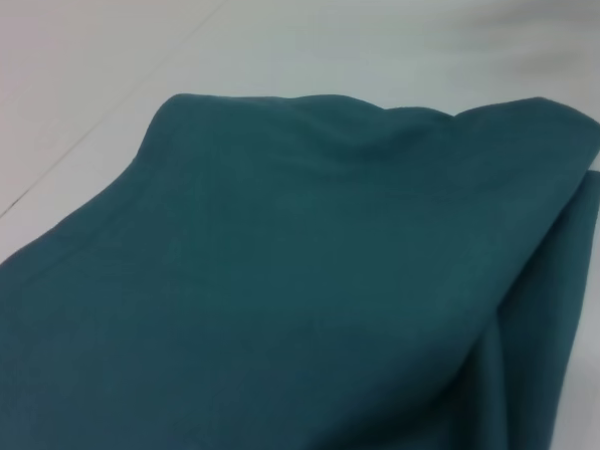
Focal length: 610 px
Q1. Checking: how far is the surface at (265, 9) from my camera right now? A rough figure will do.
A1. 0.60 m

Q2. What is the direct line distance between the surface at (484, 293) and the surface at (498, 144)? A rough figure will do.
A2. 0.09 m

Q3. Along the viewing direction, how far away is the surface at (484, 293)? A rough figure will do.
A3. 0.23 m

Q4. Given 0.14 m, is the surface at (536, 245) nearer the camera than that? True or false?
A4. false

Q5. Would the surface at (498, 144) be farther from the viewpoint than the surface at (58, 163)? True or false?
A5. false

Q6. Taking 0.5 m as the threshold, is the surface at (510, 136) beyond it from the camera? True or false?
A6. false

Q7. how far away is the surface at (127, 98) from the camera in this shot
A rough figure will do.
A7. 0.54 m

